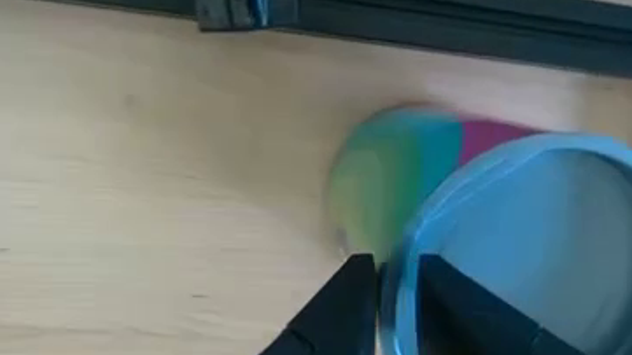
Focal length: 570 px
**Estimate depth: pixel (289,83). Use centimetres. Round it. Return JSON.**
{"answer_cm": 17}

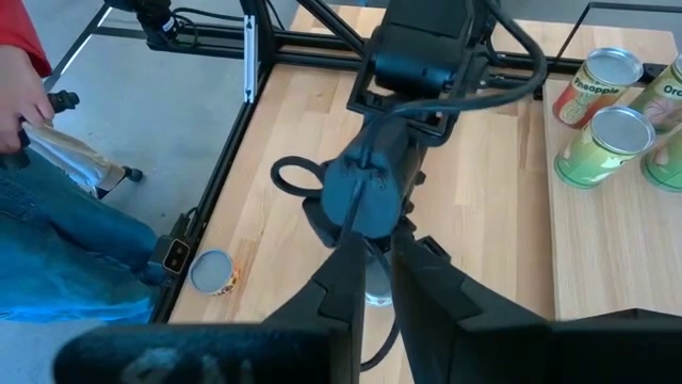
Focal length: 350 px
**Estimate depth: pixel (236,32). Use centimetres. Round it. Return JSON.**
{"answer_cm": 74}

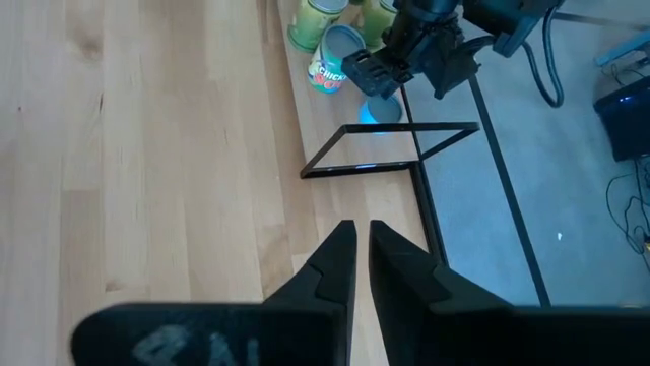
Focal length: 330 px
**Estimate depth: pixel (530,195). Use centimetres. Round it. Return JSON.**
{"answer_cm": 186}

